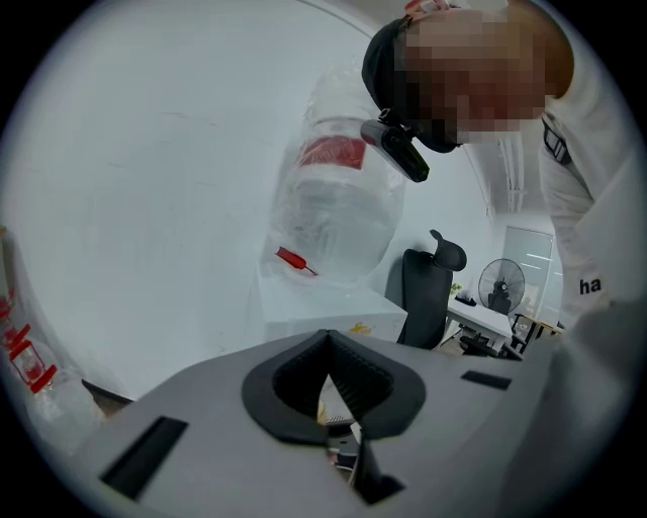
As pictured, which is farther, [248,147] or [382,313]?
[248,147]

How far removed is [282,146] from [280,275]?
0.350m

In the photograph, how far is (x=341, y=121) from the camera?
20.5 centimetres

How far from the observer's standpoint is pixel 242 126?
30.0 cm

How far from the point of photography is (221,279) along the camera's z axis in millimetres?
365

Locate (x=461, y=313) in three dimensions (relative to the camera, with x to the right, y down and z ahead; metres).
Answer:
(0.812, 0.337, 0.696)

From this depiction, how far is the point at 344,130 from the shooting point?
0.673 feet

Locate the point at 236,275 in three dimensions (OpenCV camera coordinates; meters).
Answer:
(-0.242, 0.052, 0.380)

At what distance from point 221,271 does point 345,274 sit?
323 mm

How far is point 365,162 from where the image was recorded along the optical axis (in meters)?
0.215

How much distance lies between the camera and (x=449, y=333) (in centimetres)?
167.4

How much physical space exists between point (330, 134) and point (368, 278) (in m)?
0.530

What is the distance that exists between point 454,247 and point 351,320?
81.9 centimetres

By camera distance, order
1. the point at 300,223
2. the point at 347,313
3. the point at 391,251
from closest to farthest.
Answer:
the point at 347,313 < the point at 300,223 < the point at 391,251

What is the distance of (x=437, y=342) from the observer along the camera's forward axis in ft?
2.378

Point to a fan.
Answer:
[499,287]

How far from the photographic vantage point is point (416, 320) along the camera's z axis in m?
0.626

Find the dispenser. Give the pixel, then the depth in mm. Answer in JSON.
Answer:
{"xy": [325, 313], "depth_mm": 203}

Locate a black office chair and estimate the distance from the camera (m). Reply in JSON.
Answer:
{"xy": [431, 287], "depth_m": 0.691}

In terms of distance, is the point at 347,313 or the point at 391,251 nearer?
the point at 347,313
